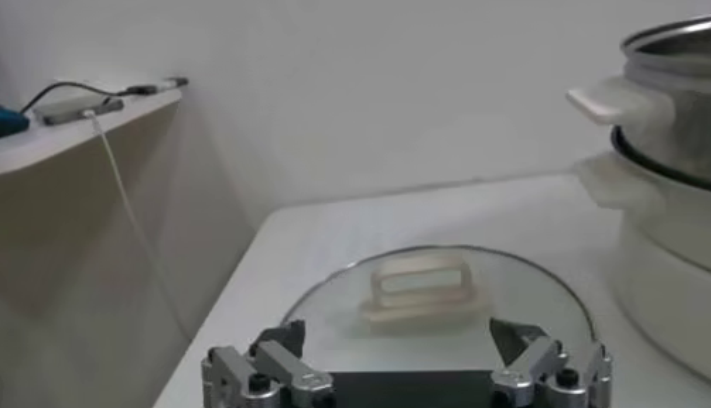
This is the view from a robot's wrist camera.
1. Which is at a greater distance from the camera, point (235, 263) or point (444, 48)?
point (235, 263)
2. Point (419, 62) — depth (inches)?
26.2 in
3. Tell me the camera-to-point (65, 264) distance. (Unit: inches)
33.6 in
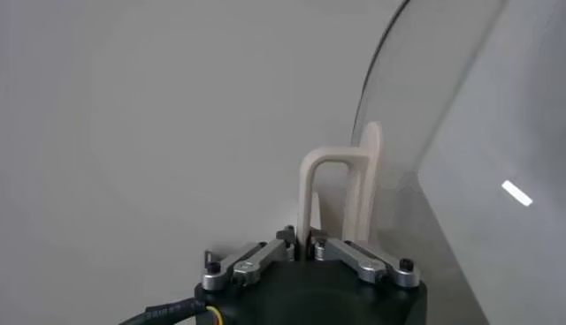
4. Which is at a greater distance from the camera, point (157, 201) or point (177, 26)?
point (157, 201)
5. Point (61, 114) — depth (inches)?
23.0 in
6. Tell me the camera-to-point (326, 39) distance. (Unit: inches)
19.5 in
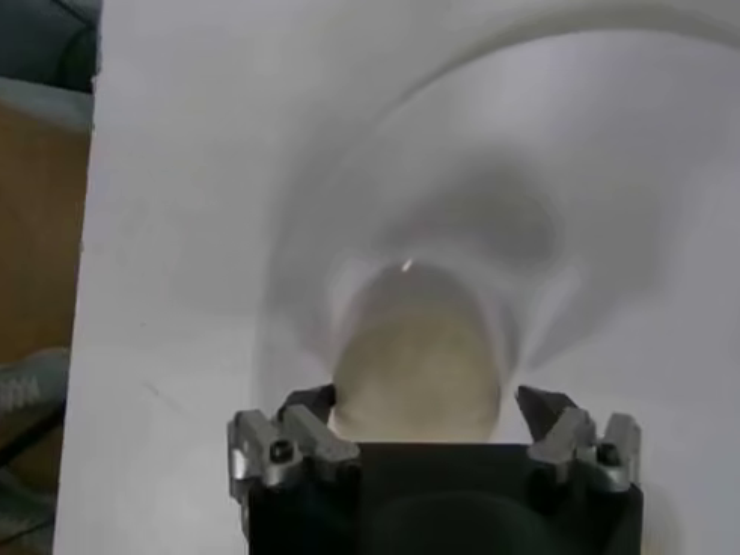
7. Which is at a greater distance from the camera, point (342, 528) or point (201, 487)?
point (201, 487)
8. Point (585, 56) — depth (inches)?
7.9 in
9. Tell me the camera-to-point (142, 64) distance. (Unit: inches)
9.6 in
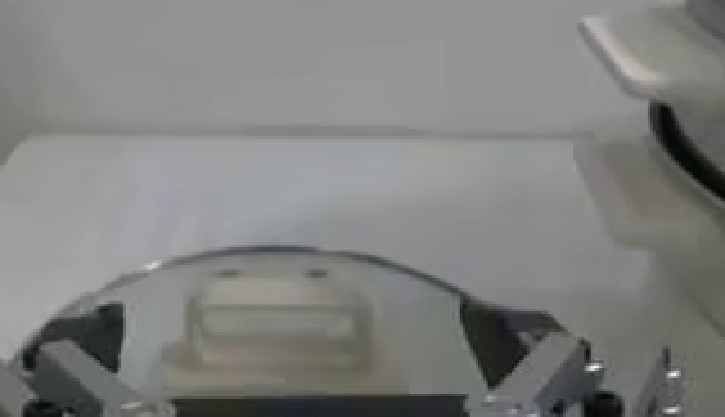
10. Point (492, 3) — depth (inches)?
27.0 in
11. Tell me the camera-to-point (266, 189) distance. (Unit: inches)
24.8 in
